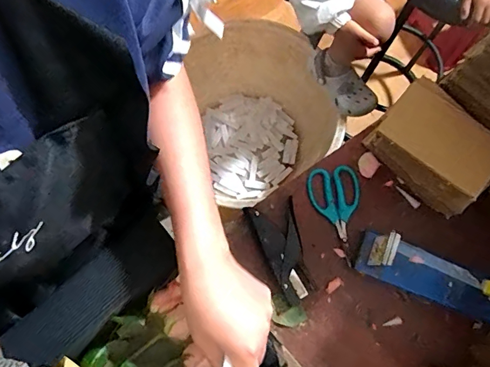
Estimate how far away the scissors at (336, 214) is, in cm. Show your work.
Edge pixels: (335, 169), (345, 253)
Physical span parallel to the image plane ~ 12.5 cm
Span in pixels = sqrt((345 - 335)**2 + (253 - 169)**2) = 85 px
Focal length ~ 420 px
Distance = focal length * physical span / span in pixels = 420 * 12.5 / 85 = 61.8 cm
